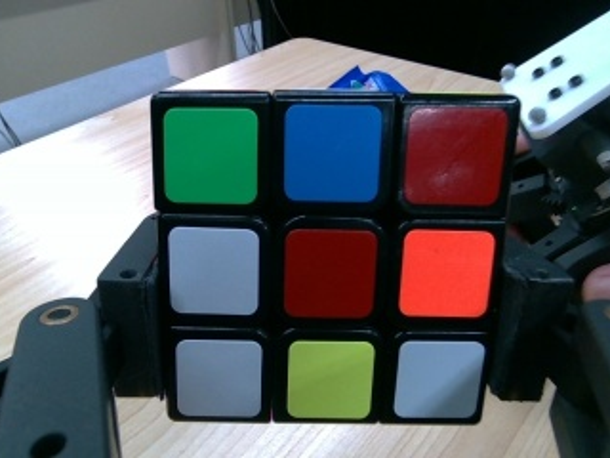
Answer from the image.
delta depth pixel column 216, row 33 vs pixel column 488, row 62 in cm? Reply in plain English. Behind pixel column 488, row 62, at a greater camera distance, sits pixel column 216, row 33, by 75.5 centimeters.
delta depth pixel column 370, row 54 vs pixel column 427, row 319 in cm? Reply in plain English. Behind pixel column 427, row 319, at a greater camera distance, sits pixel column 370, row 54, by 49.8 centimeters.
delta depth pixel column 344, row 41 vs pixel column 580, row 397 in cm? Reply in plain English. Behind pixel column 580, row 397, at a greater camera distance, sits pixel column 344, row 41, by 121.0 centimeters.
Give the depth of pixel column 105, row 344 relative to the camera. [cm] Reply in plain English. The range from the camera to pixel column 105, row 344 is 6.8 centimeters.
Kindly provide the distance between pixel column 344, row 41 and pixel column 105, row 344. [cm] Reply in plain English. The vector from pixel column 344, row 41 to pixel column 105, row 344 has a length of 135.8 centimeters.
